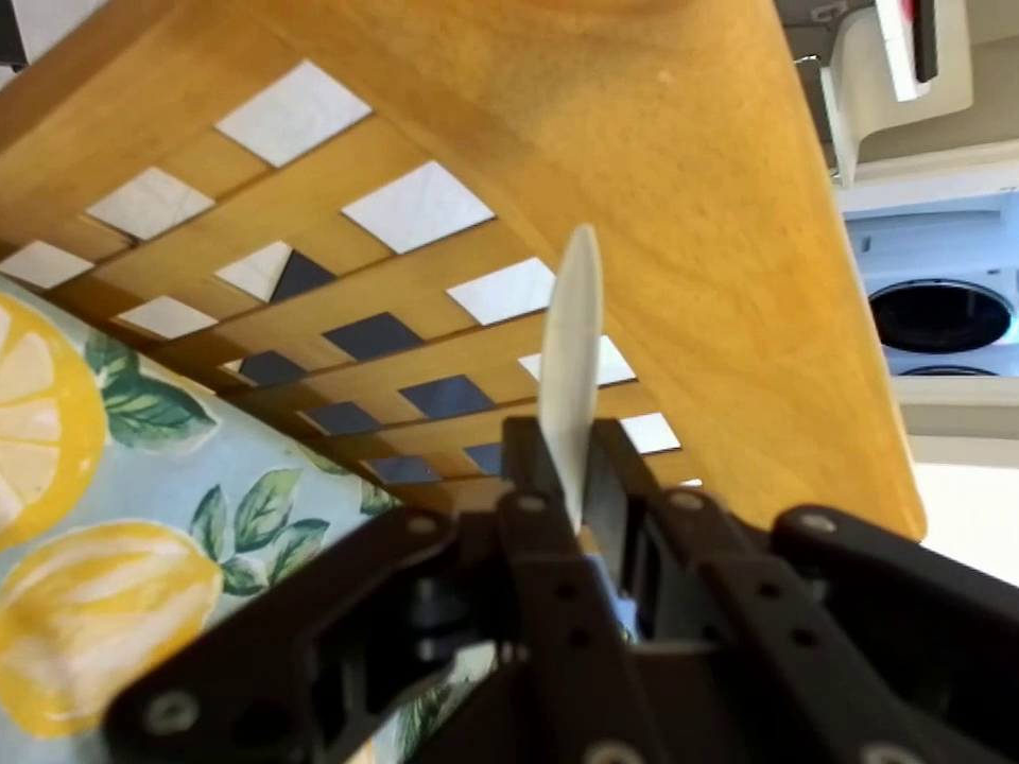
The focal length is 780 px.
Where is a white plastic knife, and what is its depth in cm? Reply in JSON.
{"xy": [566, 396], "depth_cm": 16.5}
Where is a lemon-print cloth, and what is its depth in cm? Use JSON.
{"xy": [23, 510], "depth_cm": 24.2}
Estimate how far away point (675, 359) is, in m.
0.313
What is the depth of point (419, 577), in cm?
11.3
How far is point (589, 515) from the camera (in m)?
0.169
